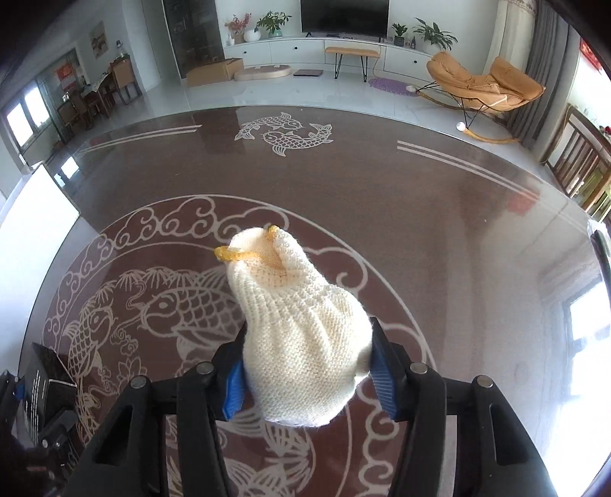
The cream knitted glove has a width of 5.1 cm.
Looking through the camera, the cream knitted glove is about 8.5 cm away.
